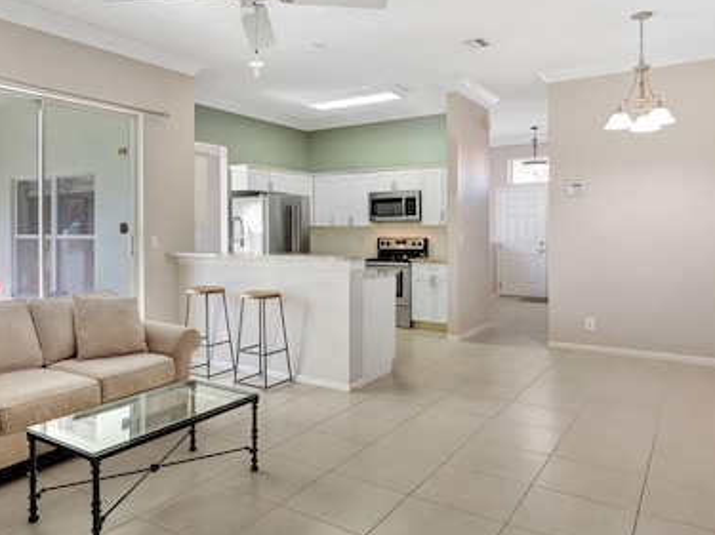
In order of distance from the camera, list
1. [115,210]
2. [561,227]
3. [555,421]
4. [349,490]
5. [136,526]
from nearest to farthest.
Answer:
[136,526]
[349,490]
[555,421]
[115,210]
[561,227]

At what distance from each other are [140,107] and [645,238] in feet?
16.3

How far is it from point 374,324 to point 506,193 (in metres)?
6.67

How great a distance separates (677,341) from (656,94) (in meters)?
2.36

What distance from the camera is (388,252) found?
26.8ft

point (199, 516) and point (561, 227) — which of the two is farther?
point (561, 227)

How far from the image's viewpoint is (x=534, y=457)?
3.42 m

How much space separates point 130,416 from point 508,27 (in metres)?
4.09

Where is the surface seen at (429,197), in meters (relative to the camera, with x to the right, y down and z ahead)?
(0.94, -0.98, 7.76)

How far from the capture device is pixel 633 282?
19.4 ft

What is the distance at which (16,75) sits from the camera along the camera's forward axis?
3.77 metres

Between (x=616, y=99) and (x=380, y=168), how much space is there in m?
3.21

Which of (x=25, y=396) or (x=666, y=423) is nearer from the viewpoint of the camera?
(x=25, y=396)

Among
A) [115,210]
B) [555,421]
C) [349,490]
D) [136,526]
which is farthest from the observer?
[115,210]

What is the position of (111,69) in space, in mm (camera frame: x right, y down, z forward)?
(-2133, -1718, 4510)

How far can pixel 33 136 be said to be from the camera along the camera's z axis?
411 cm

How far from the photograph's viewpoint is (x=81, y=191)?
455cm

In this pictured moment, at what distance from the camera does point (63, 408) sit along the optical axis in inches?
116

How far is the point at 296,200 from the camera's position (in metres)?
7.89

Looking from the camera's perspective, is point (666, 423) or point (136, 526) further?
point (666, 423)

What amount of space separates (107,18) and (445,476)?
4.00 metres

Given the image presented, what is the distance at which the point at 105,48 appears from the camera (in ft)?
14.5

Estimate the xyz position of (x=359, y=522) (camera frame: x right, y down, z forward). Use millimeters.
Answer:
(-10, 1129, 2594)
